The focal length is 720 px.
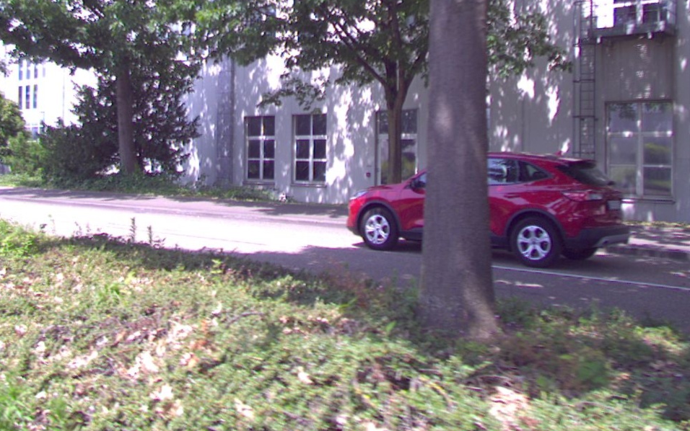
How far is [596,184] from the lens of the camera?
10042 millimetres

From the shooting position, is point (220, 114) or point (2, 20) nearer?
point (2, 20)

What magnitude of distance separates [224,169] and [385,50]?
15.3 metres

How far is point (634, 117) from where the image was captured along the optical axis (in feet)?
76.1

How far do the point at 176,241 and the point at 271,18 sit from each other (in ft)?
29.0

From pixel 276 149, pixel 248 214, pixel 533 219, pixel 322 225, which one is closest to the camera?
pixel 533 219

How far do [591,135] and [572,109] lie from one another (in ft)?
3.49

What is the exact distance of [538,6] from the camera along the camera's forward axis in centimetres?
2452

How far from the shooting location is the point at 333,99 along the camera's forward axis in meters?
30.1

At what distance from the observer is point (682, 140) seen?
22.2m

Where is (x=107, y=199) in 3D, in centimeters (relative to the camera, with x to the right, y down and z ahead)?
(-872, -58, 2591)

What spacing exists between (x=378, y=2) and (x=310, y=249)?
889 centimetres

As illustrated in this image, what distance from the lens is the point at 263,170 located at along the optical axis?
33136mm

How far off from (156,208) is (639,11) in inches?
637

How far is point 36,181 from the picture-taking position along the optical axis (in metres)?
33.1

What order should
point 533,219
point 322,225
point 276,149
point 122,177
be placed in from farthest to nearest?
point 276,149
point 122,177
point 322,225
point 533,219

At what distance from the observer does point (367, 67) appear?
24357 mm

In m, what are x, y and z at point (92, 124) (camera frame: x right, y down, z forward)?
(-10.25, -3.56, 28.40)

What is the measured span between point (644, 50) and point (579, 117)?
2.78m

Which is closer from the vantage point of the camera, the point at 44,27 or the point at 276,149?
the point at 44,27

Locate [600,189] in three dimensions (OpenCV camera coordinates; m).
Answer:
(3.42, -0.36, 9.97)

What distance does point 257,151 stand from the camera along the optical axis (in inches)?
1445

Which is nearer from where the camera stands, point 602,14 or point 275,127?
point 602,14
